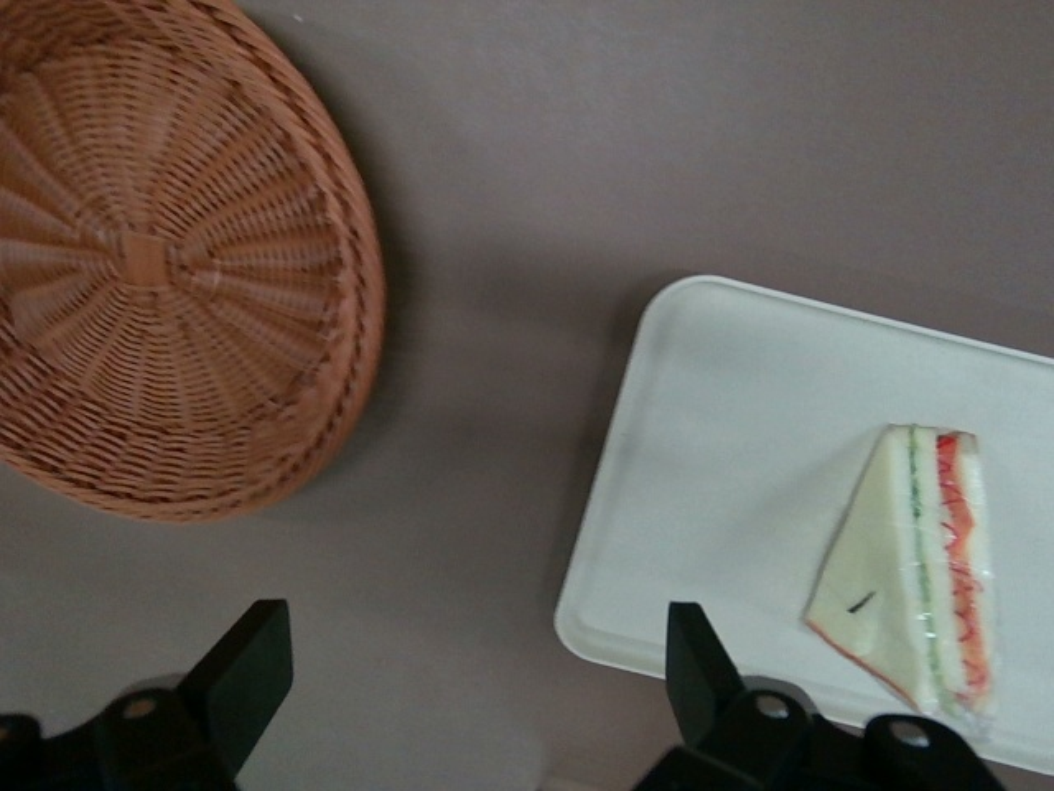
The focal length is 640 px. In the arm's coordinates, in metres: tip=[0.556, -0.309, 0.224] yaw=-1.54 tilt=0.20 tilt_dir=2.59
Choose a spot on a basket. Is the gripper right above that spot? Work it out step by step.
Basket: at (158, 272)
Where the gripper would land: (550, 369)
Gap right in the image: about -0.222 m
Gap up in the image: about 0.057 m
Image right, in the arm's axes = (cos(yaw), sin(yaw)) = (cos(-1.54), sin(-1.54)) = (0.031, -1.000)
Image up, in the arm's axes = (-sin(yaw), cos(yaw)) = (1.000, 0.031)
Move = gap right * image right + gap up * image up = -0.222 * (0.031, -1.000) + 0.057 * (1.000, 0.031) = (0.050, 0.224) m
Target = tip + move = (0.556, -0.309) + (0.050, 0.224) = (0.606, -0.085) m
Length of the move = sqrt(0.050^2 + 0.224^2) = 0.230 m
Lined up (within 0.02 m)? 0.230 >= 0.02, so no
